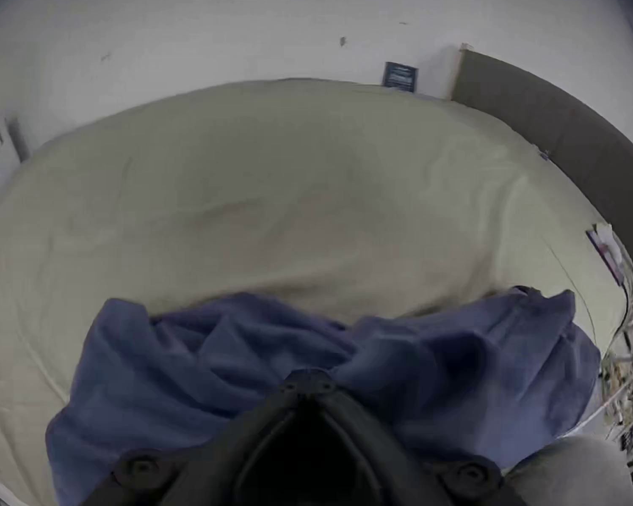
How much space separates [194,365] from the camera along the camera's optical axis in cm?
13.0

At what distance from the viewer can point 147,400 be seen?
12.2cm

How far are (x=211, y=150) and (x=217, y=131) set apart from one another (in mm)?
79

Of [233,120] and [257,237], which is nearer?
[257,237]

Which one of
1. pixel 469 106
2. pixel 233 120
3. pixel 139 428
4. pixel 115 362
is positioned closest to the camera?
pixel 139 428

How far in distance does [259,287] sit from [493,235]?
0.921ft

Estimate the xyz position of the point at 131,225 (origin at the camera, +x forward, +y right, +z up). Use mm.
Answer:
(204, -195, 33)

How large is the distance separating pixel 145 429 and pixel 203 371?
0.231ft

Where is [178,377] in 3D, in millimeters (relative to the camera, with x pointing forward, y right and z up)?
(129, -93, -82)

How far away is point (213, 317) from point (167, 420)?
0.283ft

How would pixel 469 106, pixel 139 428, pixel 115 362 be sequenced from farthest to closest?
1. pixel 469 106
2. pixel 115 362
3. pixel 139 428

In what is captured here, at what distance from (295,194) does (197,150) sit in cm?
18.4

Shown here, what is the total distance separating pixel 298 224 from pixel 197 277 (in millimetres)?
102

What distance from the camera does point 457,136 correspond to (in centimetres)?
47.1

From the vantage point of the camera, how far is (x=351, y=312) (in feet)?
0.561

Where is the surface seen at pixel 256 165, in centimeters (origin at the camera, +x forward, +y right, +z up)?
(28.3, -7.4, 11.1)

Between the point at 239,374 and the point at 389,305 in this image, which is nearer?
the point at 239,374

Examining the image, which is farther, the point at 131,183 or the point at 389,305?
the point at 131,183

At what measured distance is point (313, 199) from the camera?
24.7 cm

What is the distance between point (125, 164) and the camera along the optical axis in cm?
28.5

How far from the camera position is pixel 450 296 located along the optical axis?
0.187 m

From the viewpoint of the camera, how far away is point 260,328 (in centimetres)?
13.9

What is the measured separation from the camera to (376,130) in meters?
0.404
